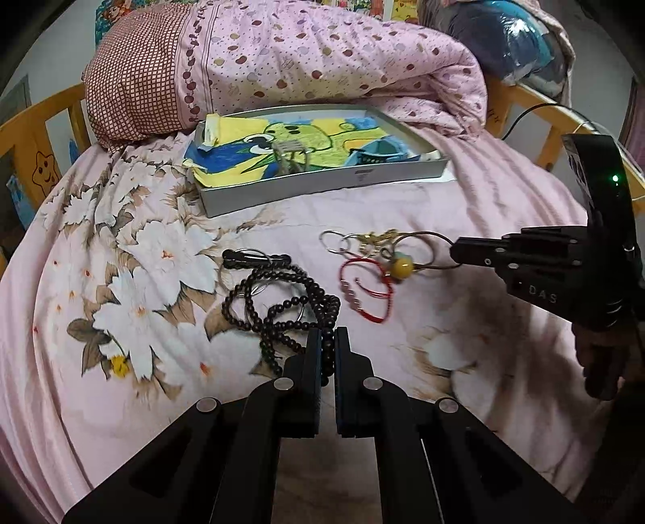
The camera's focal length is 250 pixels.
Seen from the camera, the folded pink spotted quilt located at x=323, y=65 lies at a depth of 12.8 in.
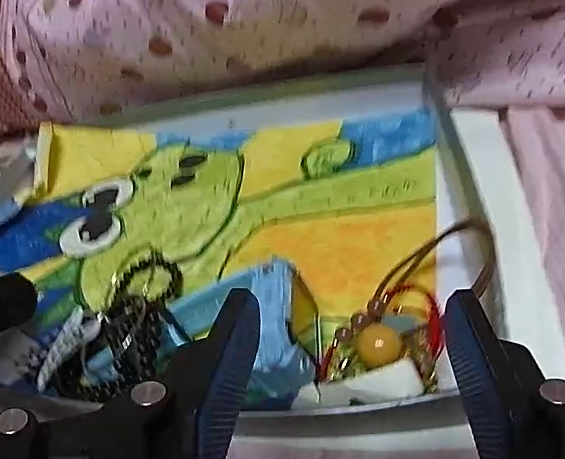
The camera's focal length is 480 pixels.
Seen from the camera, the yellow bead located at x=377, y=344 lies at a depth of 7.0 in.
